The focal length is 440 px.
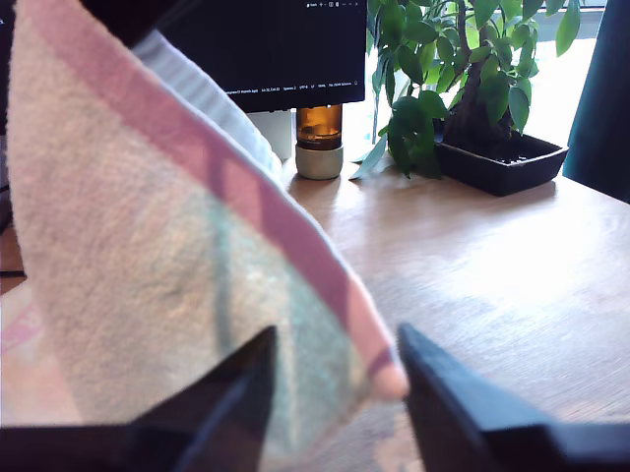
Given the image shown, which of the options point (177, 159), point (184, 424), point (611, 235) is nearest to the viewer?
point (184, 424)

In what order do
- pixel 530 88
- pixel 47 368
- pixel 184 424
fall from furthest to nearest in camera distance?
pixel 530 88
pixel 47 368
pixel 184 424

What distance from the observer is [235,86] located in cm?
45.8

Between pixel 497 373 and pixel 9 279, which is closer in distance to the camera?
pixel 497 373

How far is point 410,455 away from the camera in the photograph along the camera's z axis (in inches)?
9.66

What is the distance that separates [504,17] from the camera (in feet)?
1.73

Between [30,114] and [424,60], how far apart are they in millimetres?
514

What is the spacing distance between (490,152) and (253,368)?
543 mm

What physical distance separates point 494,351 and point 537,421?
25.7 centimetres

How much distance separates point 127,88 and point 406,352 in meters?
0.10

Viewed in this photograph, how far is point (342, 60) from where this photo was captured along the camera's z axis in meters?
0.48

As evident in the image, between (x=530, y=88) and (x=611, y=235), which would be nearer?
(x=611, y=235)

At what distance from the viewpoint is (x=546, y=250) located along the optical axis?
0.44 m

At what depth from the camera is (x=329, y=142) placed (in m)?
0.56

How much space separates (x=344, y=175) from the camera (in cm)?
59.7

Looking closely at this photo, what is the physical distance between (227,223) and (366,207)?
1.334 ft

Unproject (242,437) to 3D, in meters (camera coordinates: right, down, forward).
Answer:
(-0.018, 0.044, 0.100)

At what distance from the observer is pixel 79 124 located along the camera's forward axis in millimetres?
107

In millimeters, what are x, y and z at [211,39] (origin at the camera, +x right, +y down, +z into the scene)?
(-106, -194, 429)

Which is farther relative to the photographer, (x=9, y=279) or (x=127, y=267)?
(x=9, y=279)

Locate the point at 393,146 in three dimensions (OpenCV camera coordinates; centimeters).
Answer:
(9.4, -12.5, 58.4)

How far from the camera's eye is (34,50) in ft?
0.34

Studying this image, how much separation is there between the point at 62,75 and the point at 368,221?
39.8 cm
